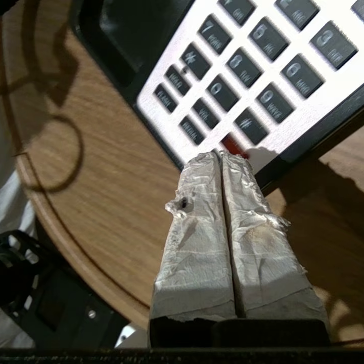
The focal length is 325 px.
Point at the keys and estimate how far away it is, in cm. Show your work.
Location: (249, 65)
Opposite edges: (233, 55), (255, 81)
Size in the image = √((255 − 233)² + (81 − 55)²) = 34 px
Real size ≈ 1.5 cm
Distance from the camera = focal length × real size ÷ size in the image = 325 × 1.5 ÷ 34 = 14.3 cm
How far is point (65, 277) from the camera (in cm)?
53.5
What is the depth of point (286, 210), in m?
0.178
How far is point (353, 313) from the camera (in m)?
0.171
